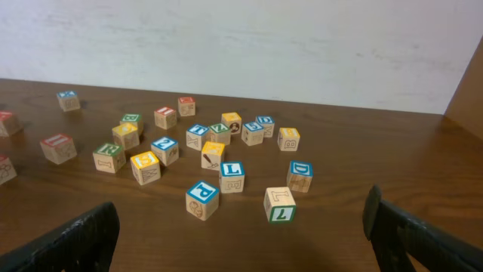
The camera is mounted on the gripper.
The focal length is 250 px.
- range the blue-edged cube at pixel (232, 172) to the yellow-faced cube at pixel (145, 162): 11.8 cm
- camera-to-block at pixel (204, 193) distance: 28.6 cm
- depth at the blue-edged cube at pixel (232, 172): 32.3 cm
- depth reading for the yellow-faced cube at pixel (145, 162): 33.0 cm
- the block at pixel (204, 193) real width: 4.3 cm
